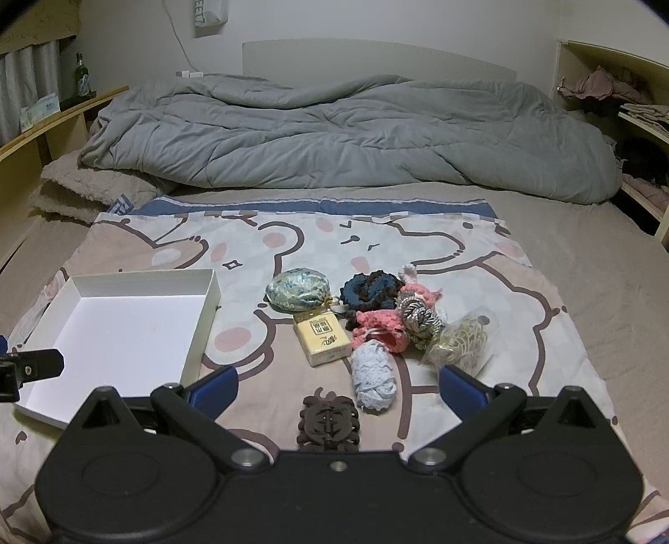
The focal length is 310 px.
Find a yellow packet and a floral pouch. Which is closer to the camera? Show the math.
Yellow packet: pixel (322, 339), depth ≈ 37.2 cm
Floral pouch: pixel (298, 290), depth ≈ 43.1 cm
Compare the depths: 37.2 < 43.1
Closer to the camera: yellow packet
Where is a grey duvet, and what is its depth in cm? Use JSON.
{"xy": [335, 134], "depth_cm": 77.0}
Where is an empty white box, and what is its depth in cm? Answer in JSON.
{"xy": [117, 331], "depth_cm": 38.8}
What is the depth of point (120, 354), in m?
0.358
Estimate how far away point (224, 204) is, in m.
0.688
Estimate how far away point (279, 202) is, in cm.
67.4
